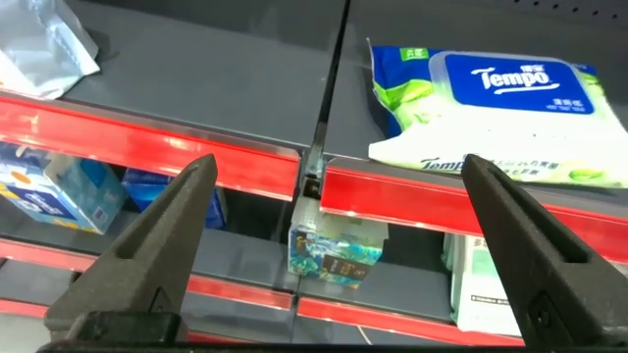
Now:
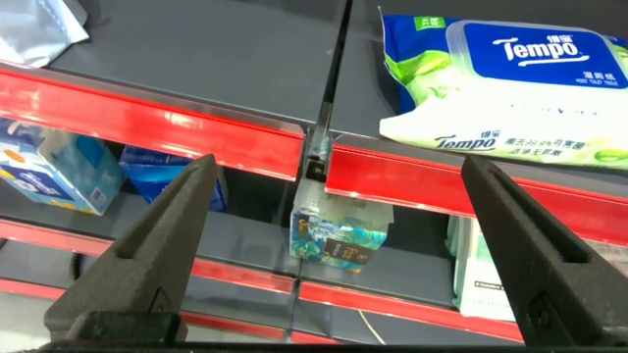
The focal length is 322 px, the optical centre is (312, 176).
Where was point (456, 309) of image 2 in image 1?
[454, 323]
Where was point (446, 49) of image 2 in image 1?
[429, 78]
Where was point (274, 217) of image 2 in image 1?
[272, 234]
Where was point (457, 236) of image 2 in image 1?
[453, 251]
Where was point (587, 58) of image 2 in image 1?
[557, 86]
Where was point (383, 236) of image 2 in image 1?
[378, 252]
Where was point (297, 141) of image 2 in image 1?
[293, 164]
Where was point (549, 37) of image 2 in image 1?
[522, 67]
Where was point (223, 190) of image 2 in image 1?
[222, 208]
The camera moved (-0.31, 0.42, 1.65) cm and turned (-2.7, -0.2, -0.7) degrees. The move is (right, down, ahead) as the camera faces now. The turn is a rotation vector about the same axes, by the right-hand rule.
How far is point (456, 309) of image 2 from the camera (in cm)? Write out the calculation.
Match in image 1: (454, 323)
Lens distortion: small
Without the rotation = (454, 323) rotated by (2.7, 0.2, 0.7) degrees = (451, 307)
Disparity in x = 451 - 456 = -5 px, too small to triangulate
Depth ≈ 58.0 cm
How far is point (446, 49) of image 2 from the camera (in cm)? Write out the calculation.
Match in image 1: (429, 78)
Lens distortion: small
Without the rotation = (429, 78) rotated by (2.7, 0.2, 0.7) degrees = (433, 63)
Disparity in y = 63 - 49 = 14 px
Pixels from centre = 63 - 176 = -113 px
Depth = (focal length × move down - pixels from centre × move ahead) / disparity = (322 × 0.42 - (-113) × 1.65) / 14 = (135.24 - (-186.45)) / 14 = 321.69 / 14 = 23.0 cm
